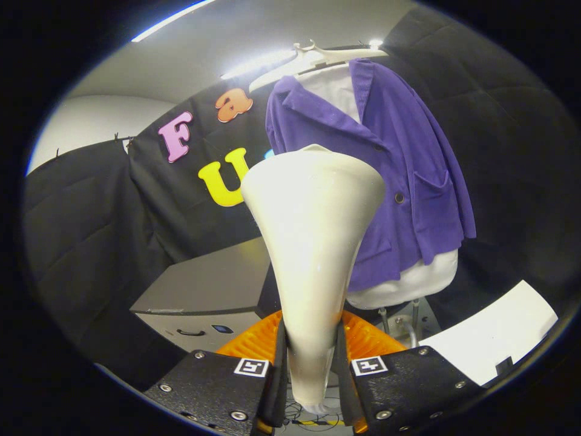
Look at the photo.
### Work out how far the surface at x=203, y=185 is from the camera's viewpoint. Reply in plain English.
Looking through the camera, the surface at x=203, y=185 is about 32.1 inches away.

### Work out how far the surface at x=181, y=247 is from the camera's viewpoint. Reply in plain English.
Looking through the camera, the surface at x=181, y=247 is about 35.2 inches away.

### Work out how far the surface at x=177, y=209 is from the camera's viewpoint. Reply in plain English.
Looking through the camera, the surface at x=177, y=209 is about 33.1 inches away.

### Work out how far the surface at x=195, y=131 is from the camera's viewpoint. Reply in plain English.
Looking through the camera, the surface at x=195, y=131 is about 29.0 inches away.

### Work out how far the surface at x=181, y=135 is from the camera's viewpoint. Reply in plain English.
Looking through the camera, the surface at x=181, y=135 is about 29.2 inches away.

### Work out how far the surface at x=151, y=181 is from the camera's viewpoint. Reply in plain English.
Looking through the camera, the surface at x=151, y=181 is about 30.9 inches away.

